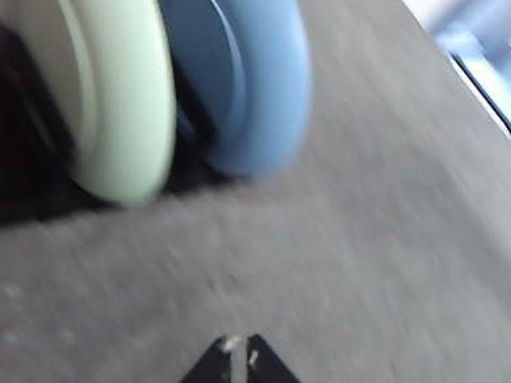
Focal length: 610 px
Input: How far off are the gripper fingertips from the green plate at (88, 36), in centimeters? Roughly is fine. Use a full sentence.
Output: The green plate at (88, 36) sits 23 centimeters from the gripper's fingertips.
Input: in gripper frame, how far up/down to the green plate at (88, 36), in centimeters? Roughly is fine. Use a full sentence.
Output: In the end effector's frame, the vertical correction needed to align with the green plate at (88, 36) is 5 centimeters up.
